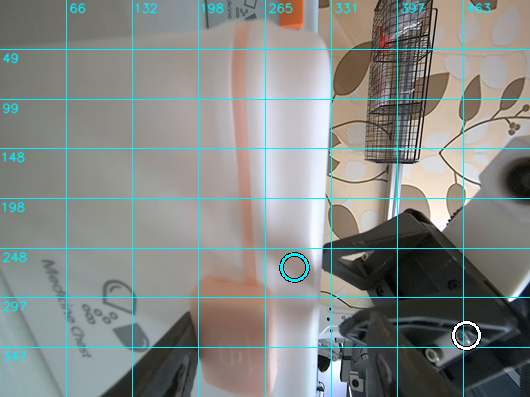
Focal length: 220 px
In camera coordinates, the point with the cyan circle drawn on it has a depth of 81 mm.
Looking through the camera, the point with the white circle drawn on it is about 110 mm away.
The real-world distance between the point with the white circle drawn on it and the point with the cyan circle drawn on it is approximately 112 mm.
